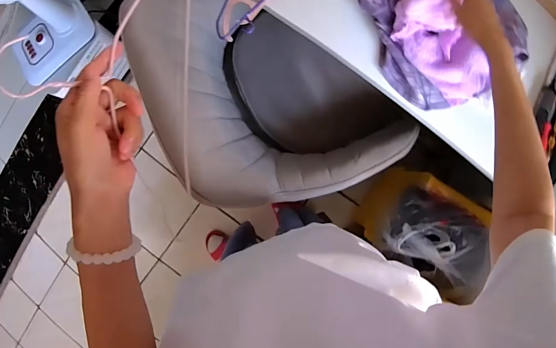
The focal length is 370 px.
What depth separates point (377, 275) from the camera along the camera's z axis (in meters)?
0.40

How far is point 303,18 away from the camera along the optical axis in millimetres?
602

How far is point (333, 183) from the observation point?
2.517 ft

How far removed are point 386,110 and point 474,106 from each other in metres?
0.36

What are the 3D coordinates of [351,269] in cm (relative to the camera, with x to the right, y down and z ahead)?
(8.2, 10.8, 40.4)

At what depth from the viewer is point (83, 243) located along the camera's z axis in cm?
28.1

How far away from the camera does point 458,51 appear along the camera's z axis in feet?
1.78

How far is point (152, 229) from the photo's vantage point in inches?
55.55

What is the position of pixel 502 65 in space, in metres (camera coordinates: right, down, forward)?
(0.263, -0.114, 0.363)

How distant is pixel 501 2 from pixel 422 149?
771 millimetres

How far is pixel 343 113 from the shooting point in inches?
36.20

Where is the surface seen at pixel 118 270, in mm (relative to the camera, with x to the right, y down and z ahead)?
(-137, 89, 301)

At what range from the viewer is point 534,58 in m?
0.59

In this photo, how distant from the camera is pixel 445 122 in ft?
1.99
